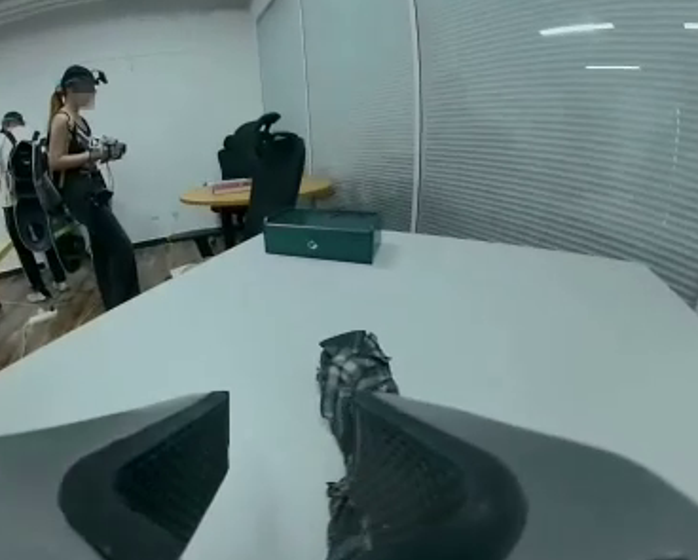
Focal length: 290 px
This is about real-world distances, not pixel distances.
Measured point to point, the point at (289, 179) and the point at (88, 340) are 71 cm apart.
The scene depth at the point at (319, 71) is 154 cm.
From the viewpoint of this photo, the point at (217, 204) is 129 cm away.
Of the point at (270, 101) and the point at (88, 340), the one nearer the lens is the point at (88, 340).
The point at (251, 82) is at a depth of 237 cm.
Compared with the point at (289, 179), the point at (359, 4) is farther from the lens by 23 cm.
